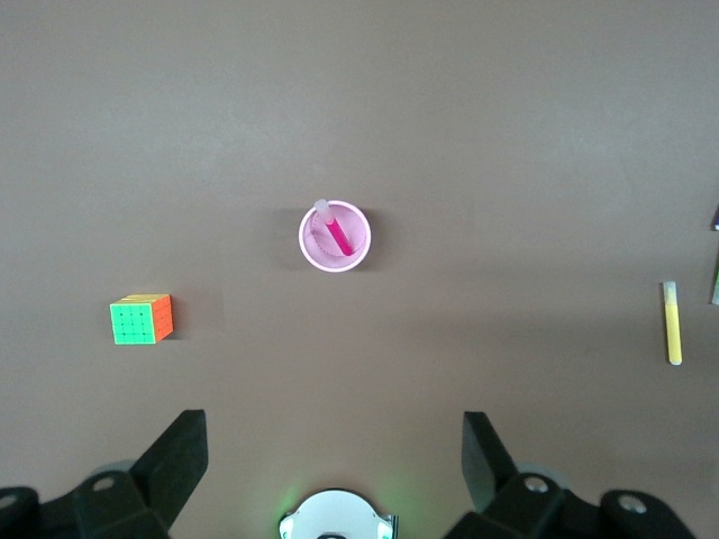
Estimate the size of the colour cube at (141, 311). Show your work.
True size ≈ 7.2 cm
Edges: (141, 294), (141, 344)
Size in the image = 344 - 294 = 50 px
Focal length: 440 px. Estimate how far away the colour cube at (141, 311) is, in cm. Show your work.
Depth = focal length · true size / size in the image = 440 · 7.2 / 50 = 63.4 cm
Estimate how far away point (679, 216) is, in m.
0.626
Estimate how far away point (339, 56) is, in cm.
59.8
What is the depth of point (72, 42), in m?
0.602
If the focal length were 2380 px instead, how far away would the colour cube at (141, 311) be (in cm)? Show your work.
Depth = focal length · true size / size in the image = 2380 · 7.2 / 50 = 342.7 cm
